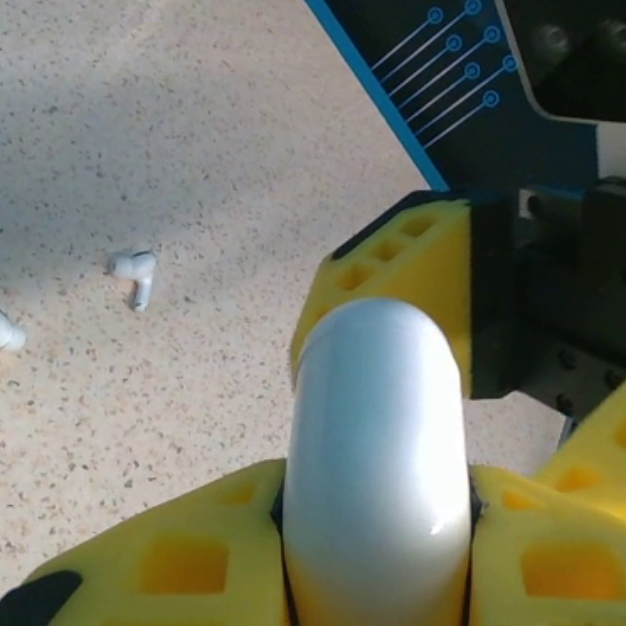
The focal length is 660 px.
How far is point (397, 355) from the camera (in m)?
0.077
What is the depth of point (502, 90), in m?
0.709
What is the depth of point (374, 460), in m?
0.066
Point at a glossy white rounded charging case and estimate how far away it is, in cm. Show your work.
Position in the image: (381, 448)
Endpoints: (283, 483), (470, 483)
Apparent size = 470 - 283 = 187 px
True size ≈ 2.0 cm
Depth = focal length · true size / apparent size = 660 · 2.0 / 187 = 7.1 cm
